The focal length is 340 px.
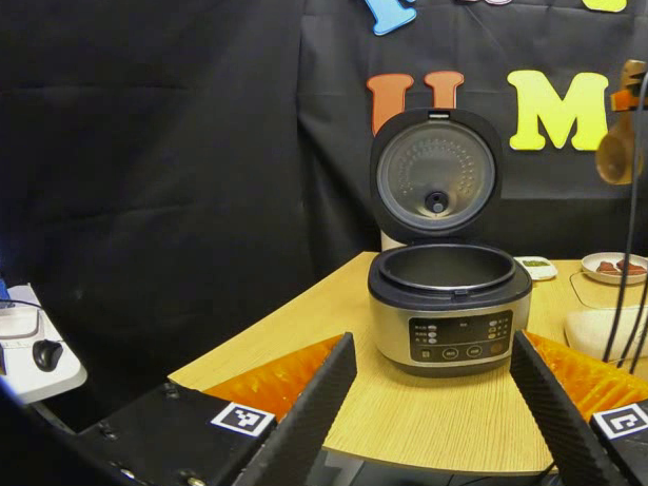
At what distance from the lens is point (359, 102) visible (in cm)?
100.2

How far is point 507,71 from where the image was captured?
779 mm

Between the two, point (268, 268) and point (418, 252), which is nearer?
point (418, 252)

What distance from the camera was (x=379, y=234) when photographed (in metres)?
1.104

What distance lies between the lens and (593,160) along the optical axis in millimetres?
723

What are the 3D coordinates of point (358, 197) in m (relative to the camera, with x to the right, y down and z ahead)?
(0.112, -0.166, 1.078)

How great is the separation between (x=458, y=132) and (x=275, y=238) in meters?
0.764

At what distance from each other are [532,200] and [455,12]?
2.513 ft

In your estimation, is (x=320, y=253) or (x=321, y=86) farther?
(x=320, y=253)

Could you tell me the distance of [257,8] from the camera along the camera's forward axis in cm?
85.8

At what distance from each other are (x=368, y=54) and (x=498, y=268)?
93.3 centimetres

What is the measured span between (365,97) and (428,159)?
2.083ft

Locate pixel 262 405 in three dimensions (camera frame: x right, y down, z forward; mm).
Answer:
(-26, 62, 102)

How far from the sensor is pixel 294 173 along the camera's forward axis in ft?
3.646

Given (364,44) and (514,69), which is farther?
(364,44)

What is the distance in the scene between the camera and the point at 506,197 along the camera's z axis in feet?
2.883

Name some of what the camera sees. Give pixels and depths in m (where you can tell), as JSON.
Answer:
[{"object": "open cooker", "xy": [449, 306], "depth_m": 0.352}, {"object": "table", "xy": [449, 422], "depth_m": 0.316}, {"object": "rice tray", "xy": [622, 330]}]

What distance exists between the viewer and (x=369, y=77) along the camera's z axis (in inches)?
38.38
